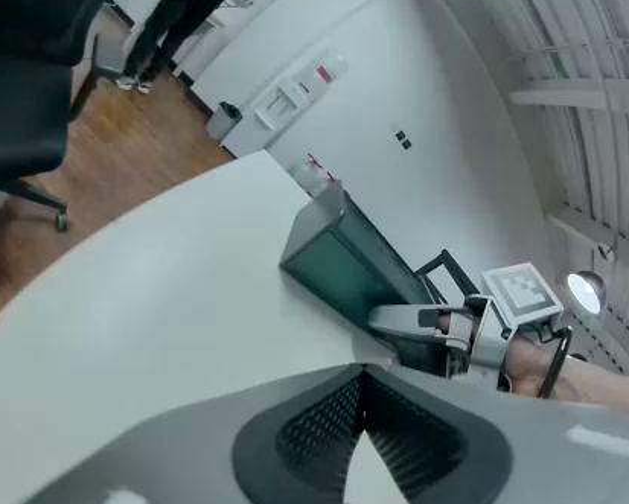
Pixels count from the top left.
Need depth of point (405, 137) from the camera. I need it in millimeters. roughly 2167 millimeters
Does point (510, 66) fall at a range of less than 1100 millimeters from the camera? nope
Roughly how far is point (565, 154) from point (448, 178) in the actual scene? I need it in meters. roughly 1.610 meters
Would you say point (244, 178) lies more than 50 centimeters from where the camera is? nope
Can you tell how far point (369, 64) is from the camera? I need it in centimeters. roughly 185.0 centimeters
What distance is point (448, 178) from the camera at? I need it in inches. roughly 89.8 inches
